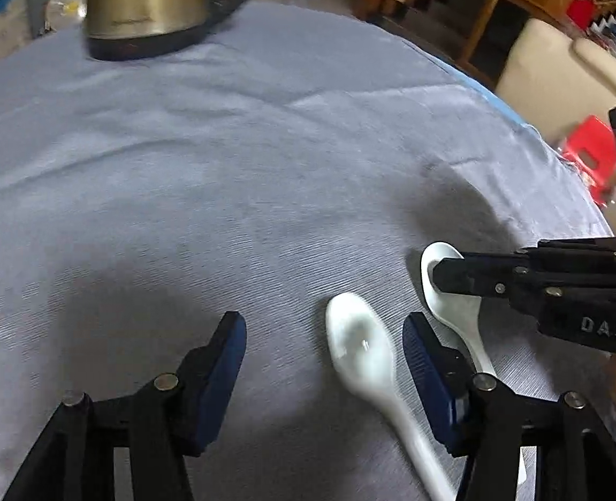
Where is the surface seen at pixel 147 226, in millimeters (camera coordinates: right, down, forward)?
(-88, -12, 165)

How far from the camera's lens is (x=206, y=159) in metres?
0.202

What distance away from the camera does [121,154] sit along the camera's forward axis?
191 mm

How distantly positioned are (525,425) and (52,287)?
0.652 feet

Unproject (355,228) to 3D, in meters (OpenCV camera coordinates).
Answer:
(0.028, -0.013, 0.195)

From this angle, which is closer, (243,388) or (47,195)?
(243,388)

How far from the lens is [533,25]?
3.712 feet

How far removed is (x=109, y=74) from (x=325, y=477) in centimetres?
35.8

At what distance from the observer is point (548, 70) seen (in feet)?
3.815

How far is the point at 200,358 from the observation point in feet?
0.302

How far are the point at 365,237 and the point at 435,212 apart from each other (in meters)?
0.065

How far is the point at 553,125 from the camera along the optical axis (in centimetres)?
126.3

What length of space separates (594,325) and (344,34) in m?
0.478

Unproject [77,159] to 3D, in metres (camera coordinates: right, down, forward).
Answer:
(-0.160, -0.060, 0.180)

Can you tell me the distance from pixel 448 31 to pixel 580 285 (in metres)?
2.881

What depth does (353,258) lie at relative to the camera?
182 mm

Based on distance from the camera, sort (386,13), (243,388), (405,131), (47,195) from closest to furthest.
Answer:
(243,388) < (47,195) < (405,131) < (386,13)

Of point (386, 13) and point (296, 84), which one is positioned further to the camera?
point (386, 13)

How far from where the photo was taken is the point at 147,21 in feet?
0.788

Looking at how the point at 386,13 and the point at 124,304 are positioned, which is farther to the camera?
the point at 386,13

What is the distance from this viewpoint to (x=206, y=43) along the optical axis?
0.309 metres

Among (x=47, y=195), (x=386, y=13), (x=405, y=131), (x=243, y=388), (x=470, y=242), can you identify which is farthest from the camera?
(x=386, y=13)
